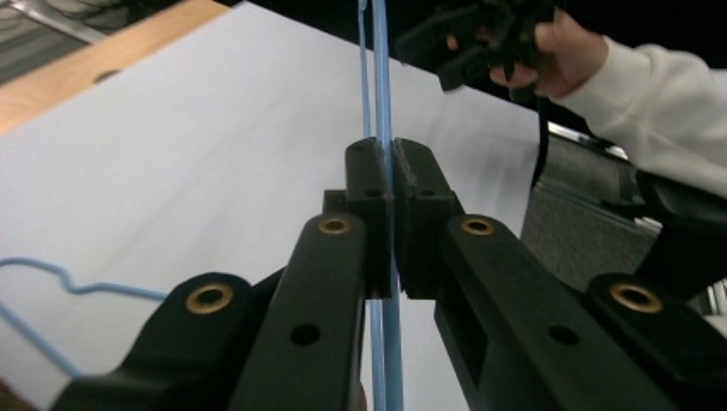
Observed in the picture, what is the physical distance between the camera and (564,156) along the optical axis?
4.984 feet

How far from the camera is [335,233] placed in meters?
0.078

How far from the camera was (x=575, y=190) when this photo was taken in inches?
54.72

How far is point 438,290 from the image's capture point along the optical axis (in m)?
0.088

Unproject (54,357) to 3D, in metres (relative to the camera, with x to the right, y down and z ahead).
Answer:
(-0.207, 0.103, 0.248)

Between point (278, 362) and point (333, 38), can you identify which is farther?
point (333, 38)

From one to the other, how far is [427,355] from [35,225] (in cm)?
33.8

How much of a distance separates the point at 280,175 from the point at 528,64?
25.7 centimetres

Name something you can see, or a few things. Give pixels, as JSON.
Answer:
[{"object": "blue hanger", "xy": [383, 77]}]

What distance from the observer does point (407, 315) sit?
30.5 cm

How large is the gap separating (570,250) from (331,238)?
1331mm

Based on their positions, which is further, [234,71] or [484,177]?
[234,71]

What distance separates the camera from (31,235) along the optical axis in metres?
0.300

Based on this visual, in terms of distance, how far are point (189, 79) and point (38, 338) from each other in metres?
0.321

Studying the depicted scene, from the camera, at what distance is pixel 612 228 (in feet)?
4.271

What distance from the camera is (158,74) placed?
456 mm

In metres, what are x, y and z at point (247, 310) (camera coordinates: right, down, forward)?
(-0.019, 0.018, 0.062)

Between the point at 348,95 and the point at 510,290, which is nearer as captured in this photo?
the point at 510,290
